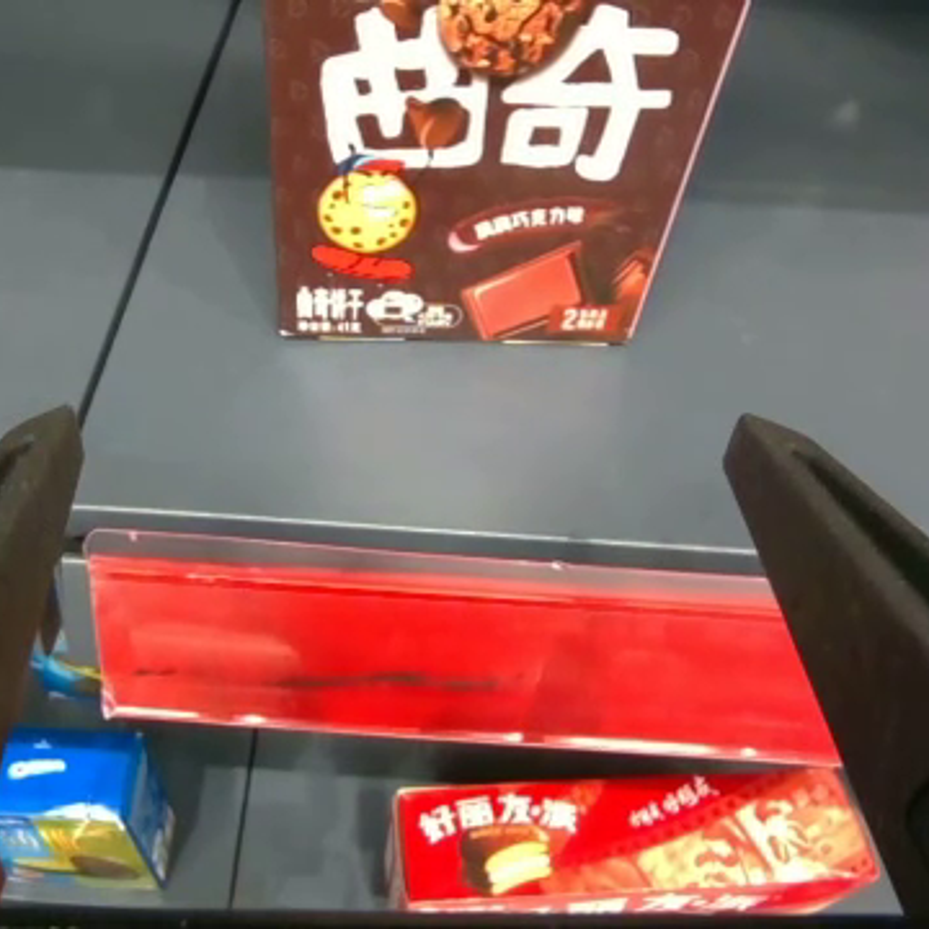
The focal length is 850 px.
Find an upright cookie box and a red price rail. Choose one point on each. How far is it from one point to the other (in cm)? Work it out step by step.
Upright cookie box: at (473, 169), depth ≈ 17.7 cm
Red price rail: at (558, 643), depth ≈ 17.6 cm
Offset across the image ≈ 10.1 cm
Depth offset = 17.7 − 17.6 = 0.1 cm
Total distance = √(offset across the image² + depth offset²) = √(10.1² + 0.1²) = 10.1 cm
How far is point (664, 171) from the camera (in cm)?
17.7
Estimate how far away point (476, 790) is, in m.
0.439
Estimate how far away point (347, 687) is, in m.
0.187
